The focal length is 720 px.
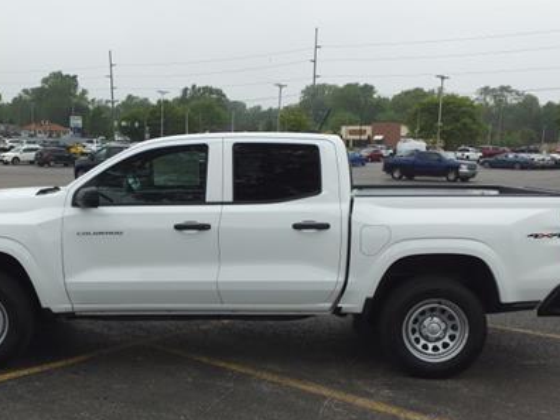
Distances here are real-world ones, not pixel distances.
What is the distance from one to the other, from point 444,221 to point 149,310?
2.38 meters

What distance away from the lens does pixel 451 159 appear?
4008cm

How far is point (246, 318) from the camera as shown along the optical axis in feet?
18.9

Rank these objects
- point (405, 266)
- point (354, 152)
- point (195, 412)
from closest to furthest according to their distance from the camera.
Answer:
point (195, 412)
point (405, 266)
point (354, 152)

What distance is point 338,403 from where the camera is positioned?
203 inches

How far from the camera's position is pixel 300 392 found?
17.5 feet

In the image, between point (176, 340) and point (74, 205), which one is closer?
point (74, 205)

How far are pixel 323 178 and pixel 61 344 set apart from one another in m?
2.86

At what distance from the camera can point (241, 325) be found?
7227 mm

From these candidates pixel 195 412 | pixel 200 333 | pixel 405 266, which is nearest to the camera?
pixel 195 412

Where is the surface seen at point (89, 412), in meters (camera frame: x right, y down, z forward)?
(-1.31, 1.40, 4.83)

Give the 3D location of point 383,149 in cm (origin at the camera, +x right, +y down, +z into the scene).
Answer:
(1134, -665, 8130)

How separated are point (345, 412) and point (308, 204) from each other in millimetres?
1575

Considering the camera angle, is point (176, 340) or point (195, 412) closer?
point (195, 412)

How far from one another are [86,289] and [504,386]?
3304 millimetres

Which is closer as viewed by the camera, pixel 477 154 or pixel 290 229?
pixel 290 229

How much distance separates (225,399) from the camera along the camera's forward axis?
5.15 m

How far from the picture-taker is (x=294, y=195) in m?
5.62

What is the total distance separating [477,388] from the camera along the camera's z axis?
18.4 ft

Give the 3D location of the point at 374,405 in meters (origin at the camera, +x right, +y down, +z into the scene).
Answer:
(0.66, 1.39, 5.14)

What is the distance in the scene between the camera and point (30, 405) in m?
4.93

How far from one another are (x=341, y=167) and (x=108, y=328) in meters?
2.92

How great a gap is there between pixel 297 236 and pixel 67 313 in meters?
1.91
